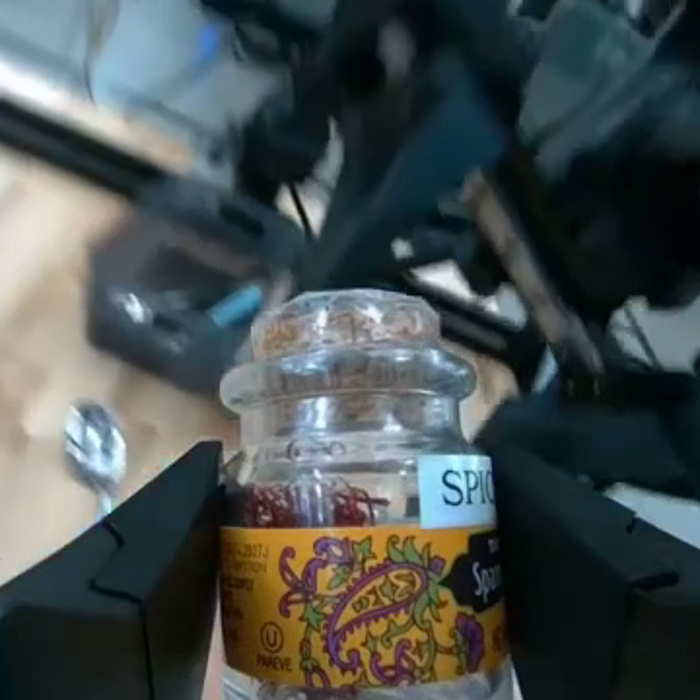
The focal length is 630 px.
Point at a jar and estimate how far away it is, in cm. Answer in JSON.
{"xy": [362, 570], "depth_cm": 7.6}
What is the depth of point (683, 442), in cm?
18.8
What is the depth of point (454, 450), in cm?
8.6
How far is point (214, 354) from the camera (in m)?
0.483
